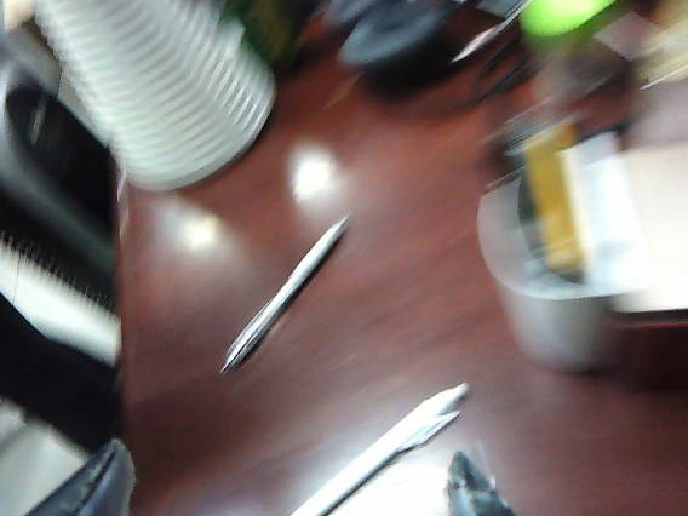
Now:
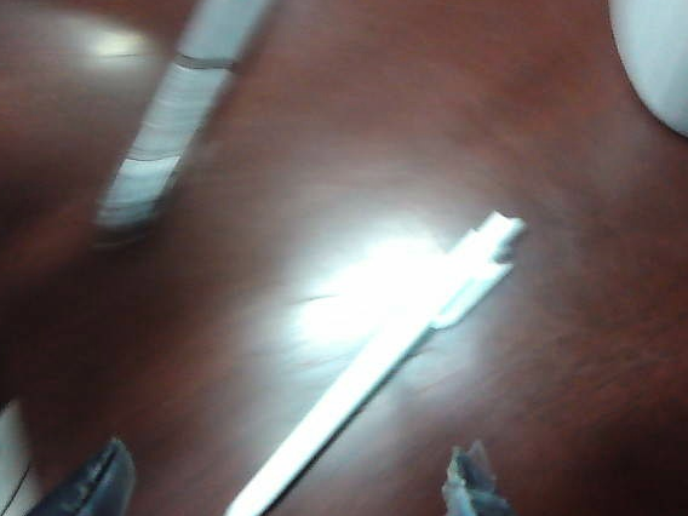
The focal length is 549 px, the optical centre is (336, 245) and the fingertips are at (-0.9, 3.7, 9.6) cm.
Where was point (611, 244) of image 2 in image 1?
[518, 410]
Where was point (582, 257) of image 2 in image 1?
[503, 414]
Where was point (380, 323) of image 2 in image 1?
[373, 441]
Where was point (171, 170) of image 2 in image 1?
[267, 327]
